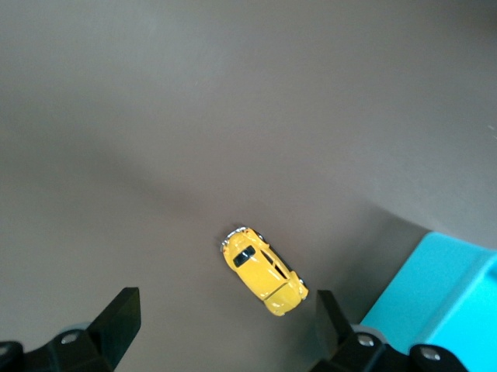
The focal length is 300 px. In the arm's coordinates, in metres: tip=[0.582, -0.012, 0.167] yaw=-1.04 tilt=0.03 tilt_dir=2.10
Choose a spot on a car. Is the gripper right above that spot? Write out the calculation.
Car: at (264, 272)
Spot straight below the gripper: (243, 222)
Error right in the picture: about 0.022 m
Error up in the picture: about -0.044 m
Picture right, in the arm's axes = (cos(yaw), sin(yaw)) = (cos(-1.04), sin(-1.04)) = (0.506, -0.862)
Picture up, in the arm's axes = (-sin(yaw), cos(yaw)) = (0.862, 0.506)
Move = error right * picture right + error up * picture up = 0.022 * (0.506, -0.862) + (-0.044) * (0.862, 0.506) = (-0.027, -0.041) m
New position = tip + move = (0.582, -0.012) + (-0.027, -0.041) = (0.555, -0.053) m
Length of the move = sqrt((-0.027)^2 + (-0.041)^2) = 0.049 m
Lined up (within 0.02 m)? 0.049 >= 0.02, so no
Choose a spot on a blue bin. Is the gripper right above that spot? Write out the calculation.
Blue bin: at (446, 294)
Spot straight below the gripper: (243, 222)
Error right in the picture: about 0.165 m
Error up in the picture: about -0.035 m
Picture right, in the arm's axes = (cos(yaw), sin(yaw)) = (cos(-1.04), sin(-1.04)) = (0.506, -0.862)
Picture up, in the arm's axes = (-sin(yaw), cos(yaw)) = (0.862, 0.506)
Move = error right * picture right + error up * picture up = 0.165 * (0.506, -0.862) + (-0.035) * (0.862, 0.506) = (0.053, -0.160) m
New position = tip + move = (0.582, -0.012) + (0.053, -0.160) = (0.635, -0.172) m
Length of the move = sqrt(0.053^2 + (-0.160)^2) = 0.169 m
Lined up (within 0.02 m)? 0.169 >= 0.02, so no
